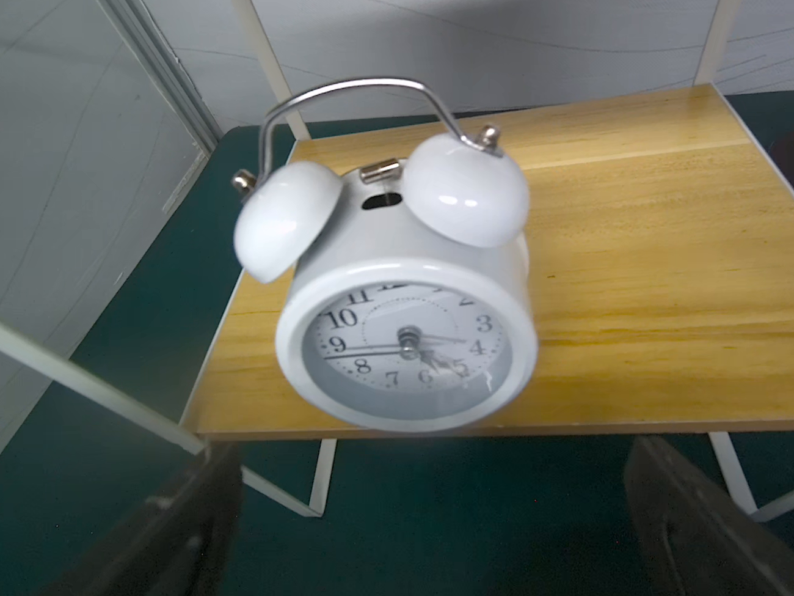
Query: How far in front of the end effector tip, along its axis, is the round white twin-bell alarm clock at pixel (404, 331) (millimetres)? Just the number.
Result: 40
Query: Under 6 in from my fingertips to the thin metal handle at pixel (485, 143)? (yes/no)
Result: Yes
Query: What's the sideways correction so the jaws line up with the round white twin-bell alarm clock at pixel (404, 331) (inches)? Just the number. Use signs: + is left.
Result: 0.4
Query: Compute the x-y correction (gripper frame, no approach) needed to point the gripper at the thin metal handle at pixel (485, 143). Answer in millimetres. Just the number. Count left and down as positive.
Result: [-12, -60]
